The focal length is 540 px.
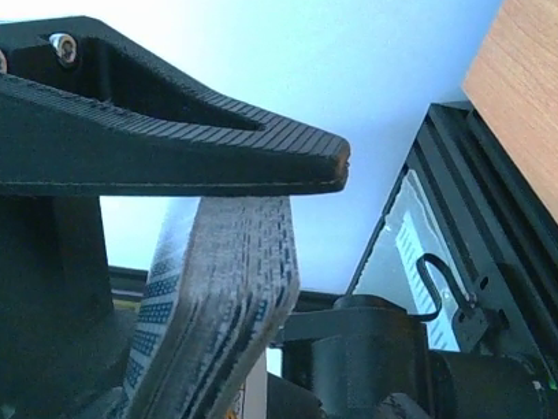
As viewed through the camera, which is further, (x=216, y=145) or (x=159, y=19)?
(x=159, y=19)

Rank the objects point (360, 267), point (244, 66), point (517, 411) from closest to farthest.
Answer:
point (517, 411), point (244, 66), point (360, 267)

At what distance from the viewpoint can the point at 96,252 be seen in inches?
5.92

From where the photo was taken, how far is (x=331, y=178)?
3.37 inches

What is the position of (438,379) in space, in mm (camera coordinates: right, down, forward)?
(85, 91, 285)

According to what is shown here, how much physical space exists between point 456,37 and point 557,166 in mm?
202

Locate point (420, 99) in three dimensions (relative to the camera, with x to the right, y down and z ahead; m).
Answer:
(0.135, -0.105, 0.523)

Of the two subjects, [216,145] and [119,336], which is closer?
[216,145]

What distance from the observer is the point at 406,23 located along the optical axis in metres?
0.48

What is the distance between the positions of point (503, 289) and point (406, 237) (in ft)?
0.59

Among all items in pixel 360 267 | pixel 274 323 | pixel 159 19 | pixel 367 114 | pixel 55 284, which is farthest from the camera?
pixel 360 267

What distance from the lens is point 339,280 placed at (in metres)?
0.69

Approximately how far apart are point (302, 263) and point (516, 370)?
0.38 metres

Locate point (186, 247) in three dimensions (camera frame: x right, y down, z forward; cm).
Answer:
(-1.2, 0.5, 7.1)

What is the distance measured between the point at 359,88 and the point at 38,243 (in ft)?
1.40

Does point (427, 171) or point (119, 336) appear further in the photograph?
point (427, 171)

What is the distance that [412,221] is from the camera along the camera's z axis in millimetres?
524

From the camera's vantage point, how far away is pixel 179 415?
0.195 ft

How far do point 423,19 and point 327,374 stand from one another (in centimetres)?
34.1

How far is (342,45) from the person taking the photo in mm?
488

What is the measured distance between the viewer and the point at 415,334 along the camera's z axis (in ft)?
0.92

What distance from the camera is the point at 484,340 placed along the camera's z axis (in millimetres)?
358

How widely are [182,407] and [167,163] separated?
3.8 cm
